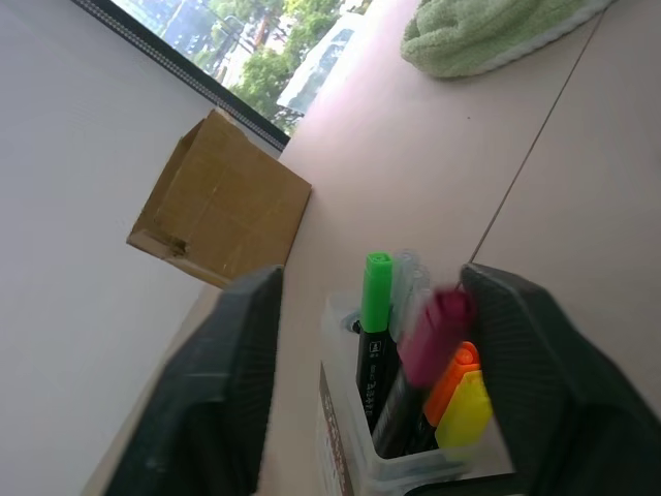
1. Which would the camera see as farther away: the point at column 194, row 171 or the point at column 445, row 468?
a) the point at column 445, row 468
b) the point at column 194, row 171
b)
2. camera to the point at column 405, row 44 distance pls
a) 14.4 inches
b) 7.5 inches
a)
3. Of the point at column 277, row 198 and the point at column 80, row 472, which lies nearer to the camera?
a) the point at column 277, row 198
b) the point at column 80, row 472
a)
4. How far away does the point at column 473, row 267 sit from the point where this was shot?
a) 4.1 inches
b) 1.9 inches
a)
